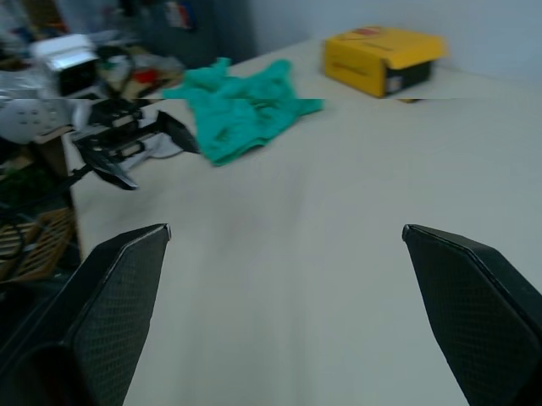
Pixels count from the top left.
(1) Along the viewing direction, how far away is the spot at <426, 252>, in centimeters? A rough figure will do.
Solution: 9 centimetres
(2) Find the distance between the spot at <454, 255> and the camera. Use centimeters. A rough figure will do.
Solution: 8 centimetres
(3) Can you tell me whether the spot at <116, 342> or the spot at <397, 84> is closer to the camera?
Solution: the spot at <116, 342>
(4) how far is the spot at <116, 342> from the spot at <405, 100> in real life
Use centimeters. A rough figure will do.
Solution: 63 centimetres
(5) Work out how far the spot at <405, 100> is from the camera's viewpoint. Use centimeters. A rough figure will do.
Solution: 59 centimetres
